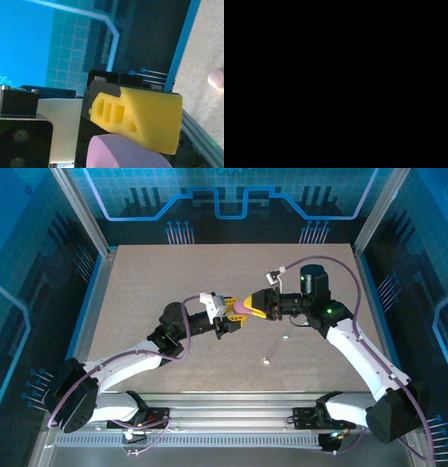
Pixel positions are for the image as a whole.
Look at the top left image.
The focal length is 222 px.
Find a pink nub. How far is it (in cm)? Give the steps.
Position in the image: (219, 77)
Endpoints: (218, 89), (220, 69)
Span in the image = sqrt((220 - 218)**2 + (89 - 69)**2) = 20 px
Real span ~ 4.4 cm
Distance from the camera = focal length * real span / span in the image = 222 * 4.4 / 20 = 48.8 cm
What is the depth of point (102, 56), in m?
0.737
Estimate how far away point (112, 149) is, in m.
0.088
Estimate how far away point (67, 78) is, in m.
0.738
